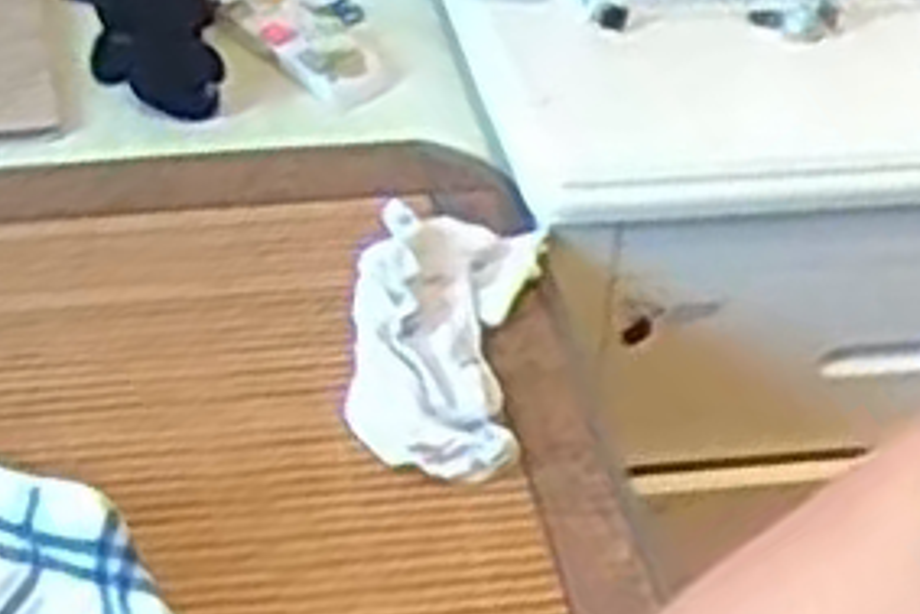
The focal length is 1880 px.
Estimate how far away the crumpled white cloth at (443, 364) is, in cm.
99.2
